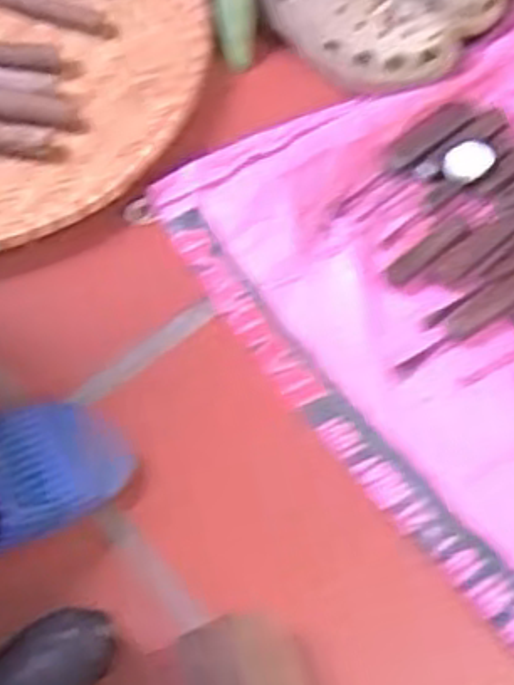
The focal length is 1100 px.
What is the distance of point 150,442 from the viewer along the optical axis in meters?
0.812

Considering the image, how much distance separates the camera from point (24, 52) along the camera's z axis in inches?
35.33

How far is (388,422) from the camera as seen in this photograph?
82.9 centimetres

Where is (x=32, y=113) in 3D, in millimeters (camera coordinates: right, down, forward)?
(-185, -189, 883)

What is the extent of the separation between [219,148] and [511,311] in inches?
10.46

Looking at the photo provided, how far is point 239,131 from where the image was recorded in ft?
3.028

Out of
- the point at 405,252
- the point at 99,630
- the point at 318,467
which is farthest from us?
the point at 405,252

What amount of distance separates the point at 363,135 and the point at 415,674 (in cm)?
42.5

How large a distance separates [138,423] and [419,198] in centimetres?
30.8

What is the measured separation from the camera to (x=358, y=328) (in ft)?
2.830

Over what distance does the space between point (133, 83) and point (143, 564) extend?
1.376 feet

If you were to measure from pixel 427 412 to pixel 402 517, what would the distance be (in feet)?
0.280

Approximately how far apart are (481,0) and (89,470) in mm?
562

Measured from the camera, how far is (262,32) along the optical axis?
3.238ft

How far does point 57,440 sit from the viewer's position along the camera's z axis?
75.0cm

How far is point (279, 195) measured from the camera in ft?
2.964

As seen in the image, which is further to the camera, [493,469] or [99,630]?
[493,469]

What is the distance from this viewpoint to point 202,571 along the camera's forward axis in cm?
79.2

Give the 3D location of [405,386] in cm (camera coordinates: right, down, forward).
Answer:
(10.9, 3.1, 84.6)

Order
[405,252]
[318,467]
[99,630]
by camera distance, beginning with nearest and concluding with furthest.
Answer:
[99,630] → [318,467] → [405,252]

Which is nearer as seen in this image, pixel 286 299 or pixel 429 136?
pixel 286 299

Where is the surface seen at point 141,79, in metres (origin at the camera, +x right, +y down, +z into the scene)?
(-0.101, -0.231, 0.944)
